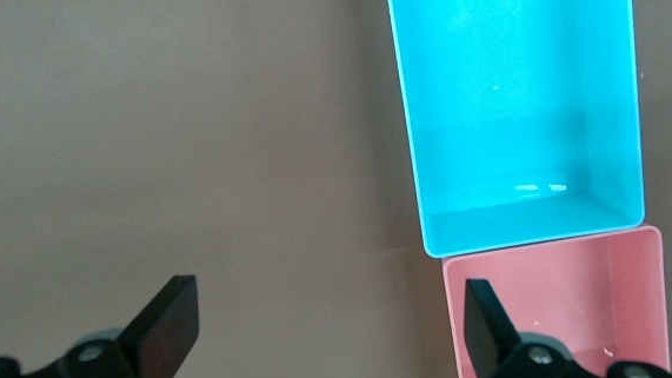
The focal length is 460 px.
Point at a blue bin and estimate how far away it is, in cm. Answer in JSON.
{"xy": [512, 26], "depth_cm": 55.6}
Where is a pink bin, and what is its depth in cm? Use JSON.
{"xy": [591, 292], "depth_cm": 60.2}
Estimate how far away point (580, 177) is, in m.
0.58
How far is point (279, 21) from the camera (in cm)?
55.5
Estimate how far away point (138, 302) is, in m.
0.61
